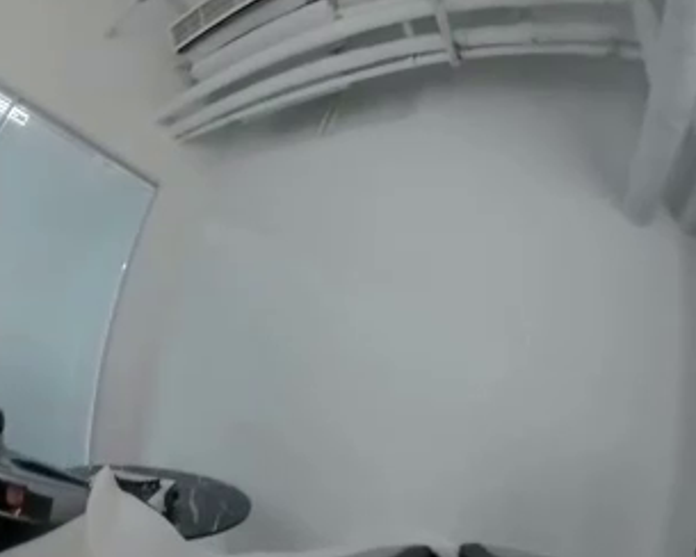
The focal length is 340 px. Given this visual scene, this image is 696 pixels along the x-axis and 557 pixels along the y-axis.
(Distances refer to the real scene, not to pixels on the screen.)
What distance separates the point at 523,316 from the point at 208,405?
1656mm

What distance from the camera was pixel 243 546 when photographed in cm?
136.0

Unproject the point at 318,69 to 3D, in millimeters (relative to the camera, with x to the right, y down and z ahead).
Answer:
(-200, -1152, 1908)

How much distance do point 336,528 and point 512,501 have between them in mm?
726

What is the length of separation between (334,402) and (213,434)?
0.79 metres

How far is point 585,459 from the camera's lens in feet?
2.69

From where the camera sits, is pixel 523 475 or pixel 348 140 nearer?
pixel 523 475

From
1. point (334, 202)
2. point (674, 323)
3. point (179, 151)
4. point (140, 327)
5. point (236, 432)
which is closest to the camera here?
point (674, 323)

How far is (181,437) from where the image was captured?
1843mm

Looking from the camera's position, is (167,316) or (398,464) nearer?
(398,464)

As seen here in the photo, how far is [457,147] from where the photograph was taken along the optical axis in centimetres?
165.9

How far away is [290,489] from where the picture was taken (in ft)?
4.42

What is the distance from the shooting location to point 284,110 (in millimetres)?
2689

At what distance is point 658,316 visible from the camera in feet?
2.91

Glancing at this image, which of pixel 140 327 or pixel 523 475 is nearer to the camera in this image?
pixel 523 475

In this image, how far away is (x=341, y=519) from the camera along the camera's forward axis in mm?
1171

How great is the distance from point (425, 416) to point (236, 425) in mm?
1006

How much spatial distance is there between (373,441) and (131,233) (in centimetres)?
220.5

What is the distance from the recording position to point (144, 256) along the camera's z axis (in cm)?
243.2

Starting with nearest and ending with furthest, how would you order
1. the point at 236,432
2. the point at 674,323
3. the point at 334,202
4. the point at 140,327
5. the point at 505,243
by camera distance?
the point at 674,323, the point at 505,243, the point at 236,432, the point at 334,202, the point at 140,327

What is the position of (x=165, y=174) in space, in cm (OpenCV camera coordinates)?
(-136.7, -80.6, 262.7)

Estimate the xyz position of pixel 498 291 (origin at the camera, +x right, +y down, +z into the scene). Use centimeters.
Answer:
(56.8, 3.0, 124.0)

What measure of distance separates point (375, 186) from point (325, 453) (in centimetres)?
130.5
